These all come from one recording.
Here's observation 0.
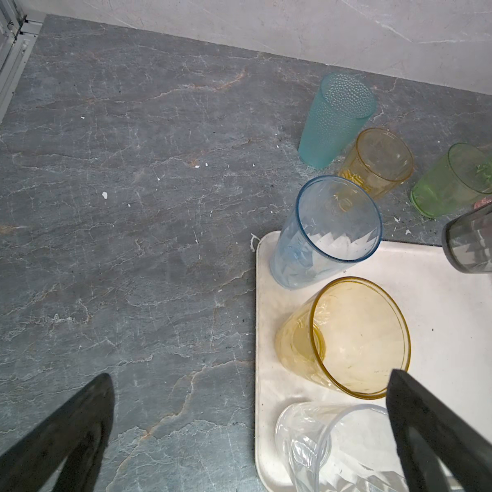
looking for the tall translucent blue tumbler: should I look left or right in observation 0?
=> right
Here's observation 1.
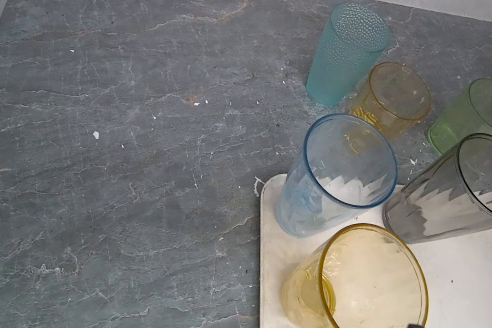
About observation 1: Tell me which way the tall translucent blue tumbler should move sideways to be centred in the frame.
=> left
